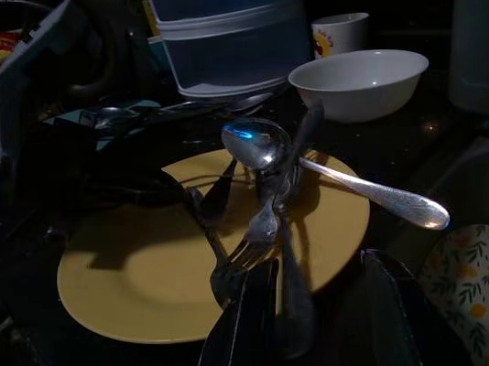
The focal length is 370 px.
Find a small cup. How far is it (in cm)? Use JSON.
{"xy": [341, 33], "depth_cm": 50.3}
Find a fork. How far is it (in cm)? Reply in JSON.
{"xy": [259, 239], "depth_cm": 21.3}
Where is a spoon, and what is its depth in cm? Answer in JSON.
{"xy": [255, 142], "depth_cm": 27.9}
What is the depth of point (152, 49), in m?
0.63
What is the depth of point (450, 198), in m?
0.36
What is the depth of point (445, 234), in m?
0.38
